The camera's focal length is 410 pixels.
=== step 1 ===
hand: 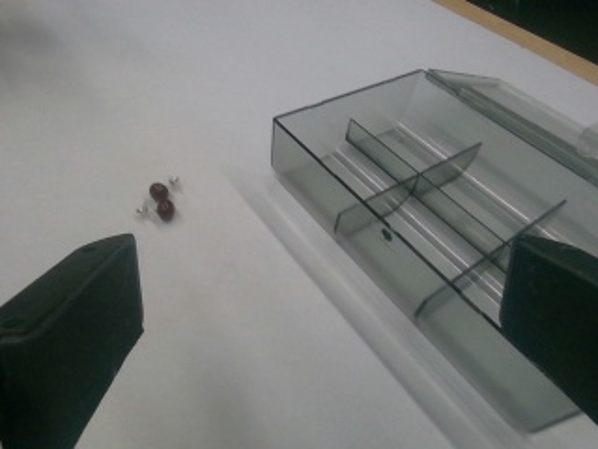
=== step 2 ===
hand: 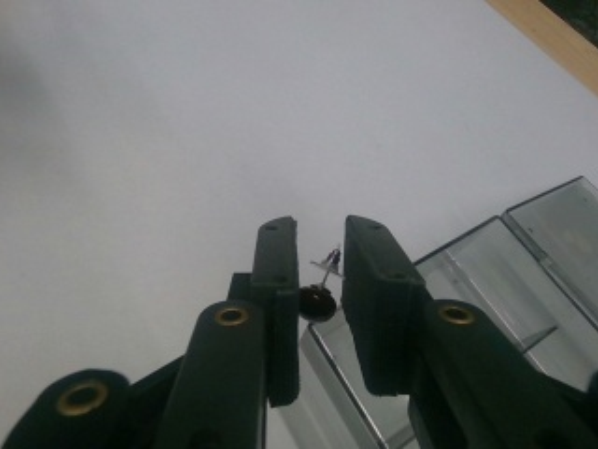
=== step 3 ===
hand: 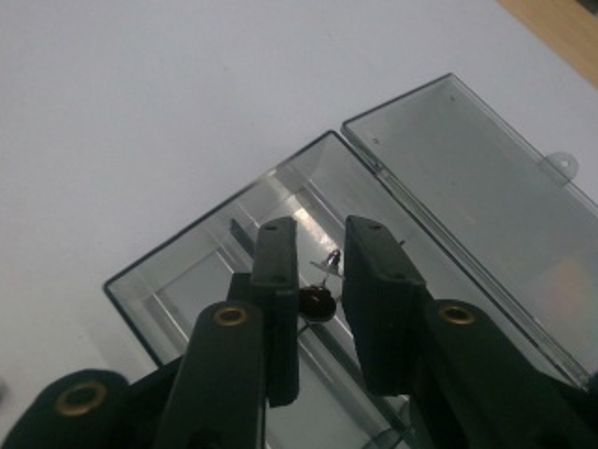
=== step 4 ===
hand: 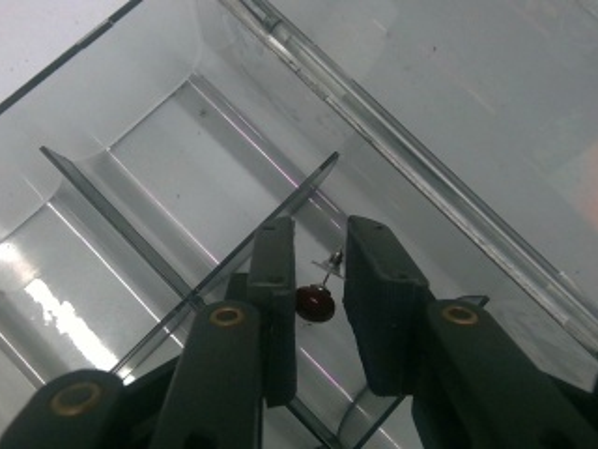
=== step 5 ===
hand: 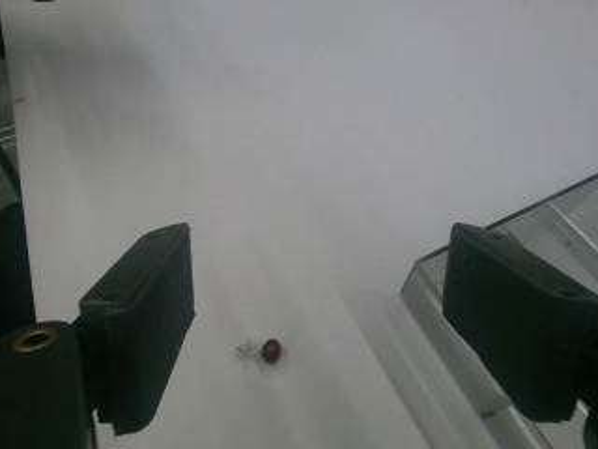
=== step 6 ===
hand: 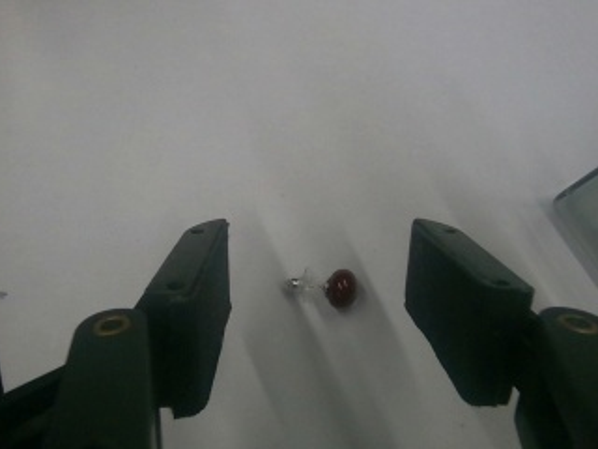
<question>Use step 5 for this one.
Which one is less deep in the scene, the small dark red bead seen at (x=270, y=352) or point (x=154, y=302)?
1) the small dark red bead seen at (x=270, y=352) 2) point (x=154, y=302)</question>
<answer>2)</answer>
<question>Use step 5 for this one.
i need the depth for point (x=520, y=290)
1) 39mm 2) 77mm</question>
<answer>2)</answer>
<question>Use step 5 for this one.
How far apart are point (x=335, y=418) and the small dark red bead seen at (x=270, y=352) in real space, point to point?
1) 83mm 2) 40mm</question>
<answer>2)</answer>
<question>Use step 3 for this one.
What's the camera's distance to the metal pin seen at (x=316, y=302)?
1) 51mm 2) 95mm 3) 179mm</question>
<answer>2)</answer>
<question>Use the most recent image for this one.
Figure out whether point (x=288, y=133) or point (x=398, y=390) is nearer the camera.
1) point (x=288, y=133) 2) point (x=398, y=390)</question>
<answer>2)</answer>
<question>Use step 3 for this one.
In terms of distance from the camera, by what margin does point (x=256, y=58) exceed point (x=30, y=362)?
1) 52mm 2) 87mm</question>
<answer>2)</answer>
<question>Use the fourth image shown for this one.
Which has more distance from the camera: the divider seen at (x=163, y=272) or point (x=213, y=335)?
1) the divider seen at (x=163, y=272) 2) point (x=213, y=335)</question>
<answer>1)</answer>
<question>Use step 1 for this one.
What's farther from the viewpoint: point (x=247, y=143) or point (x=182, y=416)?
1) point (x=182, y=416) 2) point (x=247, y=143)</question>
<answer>2)</answer>
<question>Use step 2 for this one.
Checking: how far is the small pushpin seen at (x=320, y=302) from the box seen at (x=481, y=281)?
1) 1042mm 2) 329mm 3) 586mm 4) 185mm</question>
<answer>4)</answer>
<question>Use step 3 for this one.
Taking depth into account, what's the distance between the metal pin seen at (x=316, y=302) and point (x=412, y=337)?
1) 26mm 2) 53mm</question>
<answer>1)</answer>
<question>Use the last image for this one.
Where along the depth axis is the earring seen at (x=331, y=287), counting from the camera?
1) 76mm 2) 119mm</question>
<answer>2)</answer>
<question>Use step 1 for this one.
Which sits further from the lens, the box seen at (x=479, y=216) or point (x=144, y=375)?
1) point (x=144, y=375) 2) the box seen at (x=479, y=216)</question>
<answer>2)</answer>
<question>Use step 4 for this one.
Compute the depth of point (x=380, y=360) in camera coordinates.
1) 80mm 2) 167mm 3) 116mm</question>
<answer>1)</answer>
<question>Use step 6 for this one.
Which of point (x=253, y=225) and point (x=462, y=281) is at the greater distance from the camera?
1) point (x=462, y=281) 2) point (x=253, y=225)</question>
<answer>2)</answer>
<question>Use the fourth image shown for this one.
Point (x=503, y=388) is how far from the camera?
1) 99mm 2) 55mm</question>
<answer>2)</answer>
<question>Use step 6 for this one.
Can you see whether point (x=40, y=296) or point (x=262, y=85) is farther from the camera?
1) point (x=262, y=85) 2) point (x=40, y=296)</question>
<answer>1)</answer>
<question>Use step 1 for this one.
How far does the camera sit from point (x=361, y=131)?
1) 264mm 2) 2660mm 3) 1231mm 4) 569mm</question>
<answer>1)</answer>
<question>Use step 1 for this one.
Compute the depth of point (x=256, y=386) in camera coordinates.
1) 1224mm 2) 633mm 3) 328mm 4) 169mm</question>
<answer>4)</answer>
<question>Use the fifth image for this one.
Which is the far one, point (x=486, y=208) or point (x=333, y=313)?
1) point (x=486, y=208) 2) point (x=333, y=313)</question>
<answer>1)</answer>
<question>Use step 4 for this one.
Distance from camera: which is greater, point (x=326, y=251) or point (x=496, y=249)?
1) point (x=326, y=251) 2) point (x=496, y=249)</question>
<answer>1)</answer>
